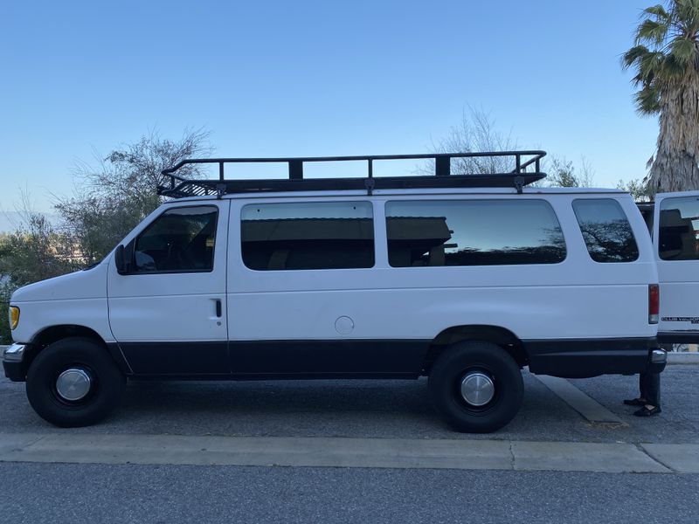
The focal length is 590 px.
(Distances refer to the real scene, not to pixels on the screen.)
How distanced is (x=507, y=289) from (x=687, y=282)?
2.00 m

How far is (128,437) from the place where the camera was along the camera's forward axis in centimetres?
530

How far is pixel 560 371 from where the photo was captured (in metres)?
5.21

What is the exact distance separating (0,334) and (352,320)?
25.2 feet

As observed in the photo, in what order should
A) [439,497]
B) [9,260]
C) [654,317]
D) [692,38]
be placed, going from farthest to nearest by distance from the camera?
1. [692,38]
2. [9,260]
3. [654,317]
4. [439,497]

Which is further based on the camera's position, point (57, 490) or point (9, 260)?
point (9, 260)

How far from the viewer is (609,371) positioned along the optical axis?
5172 millimetres

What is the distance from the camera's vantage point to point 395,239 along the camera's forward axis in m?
5.29

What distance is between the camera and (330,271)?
5.25 meters

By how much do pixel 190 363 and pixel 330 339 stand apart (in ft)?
4.29

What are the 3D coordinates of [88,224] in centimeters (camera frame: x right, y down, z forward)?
(-555, -79, 1261)

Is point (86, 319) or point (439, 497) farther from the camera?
point (86, 319)

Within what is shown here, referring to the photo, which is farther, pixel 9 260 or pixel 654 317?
pixel 9 260

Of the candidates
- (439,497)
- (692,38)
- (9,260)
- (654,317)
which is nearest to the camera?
(439,497)

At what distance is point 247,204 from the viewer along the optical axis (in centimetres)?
545

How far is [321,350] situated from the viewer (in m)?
5.30

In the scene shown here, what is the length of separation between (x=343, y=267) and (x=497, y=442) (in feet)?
6.65

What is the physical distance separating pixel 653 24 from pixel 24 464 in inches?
669

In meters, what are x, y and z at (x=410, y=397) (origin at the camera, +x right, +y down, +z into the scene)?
(0.68, 1.51, 6.59)

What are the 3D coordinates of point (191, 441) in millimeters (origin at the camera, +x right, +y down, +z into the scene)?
(-1388, 1581, 5215)

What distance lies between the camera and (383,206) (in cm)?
536

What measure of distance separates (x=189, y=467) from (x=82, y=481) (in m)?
0.76

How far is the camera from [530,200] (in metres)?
5.33
